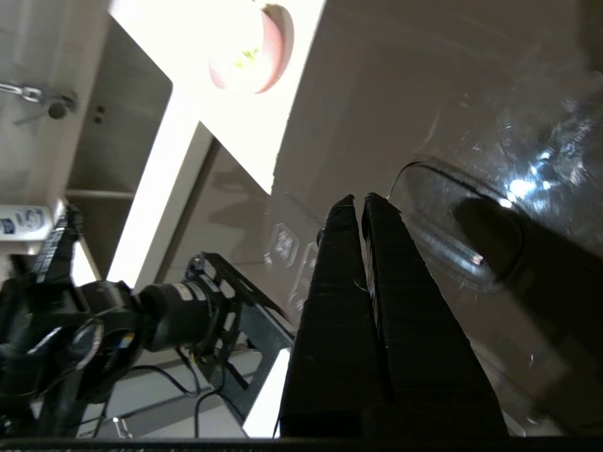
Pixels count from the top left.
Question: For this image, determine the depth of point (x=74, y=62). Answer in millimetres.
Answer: 1067

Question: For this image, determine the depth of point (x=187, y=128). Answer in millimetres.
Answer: 690

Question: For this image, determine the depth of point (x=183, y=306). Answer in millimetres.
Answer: 526

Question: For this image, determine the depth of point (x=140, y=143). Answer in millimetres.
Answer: 1181

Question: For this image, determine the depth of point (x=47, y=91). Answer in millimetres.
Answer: 1082

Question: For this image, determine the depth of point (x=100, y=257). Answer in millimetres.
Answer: 1157

